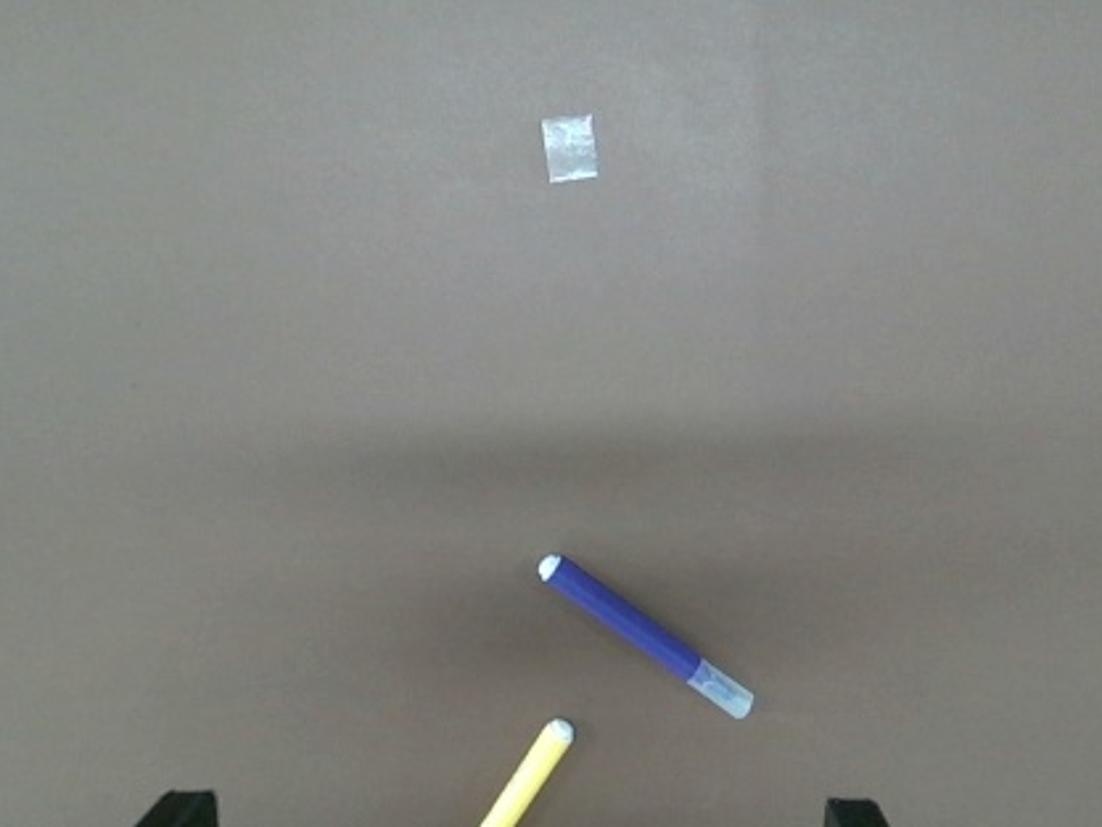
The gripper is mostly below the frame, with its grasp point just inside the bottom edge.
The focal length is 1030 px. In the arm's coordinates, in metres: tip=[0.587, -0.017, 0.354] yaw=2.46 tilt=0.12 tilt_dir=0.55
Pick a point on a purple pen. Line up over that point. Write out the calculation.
Purple pen: pixel (561, 574)
Going straight down, the gripper lands at: (595, 416)
Gap right in the picture ≈ -0.020 m
Gap up in the picture ≈ -0.080 m
Picture right, in the arm's axes = (cos(yaw), sin(yaw)) = (cos(2.46), sin(2.46)) = (-0.777, 0.630)
Picture up, in the arm's axes = (-sin(yaw), cos(yaw)) = (-0.630, -0.777)
Move = gap right × picture right + gap up × picture up = -0.020 × (-0.777, 0.630) + (-0.080) × (-0.630, -0.777) = (0.066, 0.050) m
New position = tip + move = (0.587, -0.017) + (0.066, 0.050) = (0.653, 0.033) m
Length of the move = √(0.066² + 0.050²) = 0.083 m
Lined up already (within 0.02 m)? 0.083 ≥ 0.02, so no
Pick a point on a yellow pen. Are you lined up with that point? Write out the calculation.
Yellow pen: pixel (556, 738)
Going straight down, the gripper lands at: (595, 416)
Gap right in the picture ≈ -0.025 m
Gap up in the picture ≈ -0.171 m
Picture right, in the arm's axes = (cos(yaw), sin(yaw)) = (cos(2.46), sin(2.46)) = (-0.777, 0.630)
Picture up, in the arm's axes = (-sin(yaw), cos(yaw)) = (-0.630, -0.777)
Move = gap right × picture right + gap up × picture up = -0.025 × (-0.777, 0.630) + (-0.171) × (-0.630, -0.777) = (0.127, 0.117) m
New position = tip + move = (0.587, -0.017) + (0.127, 0.117) = (0.714, 0.100) m
Length of the move = √(0.127² + 0.117²) = 0.173 m
Lined up (within 0.02 m)? 0.173 ≥ 0.02, so no
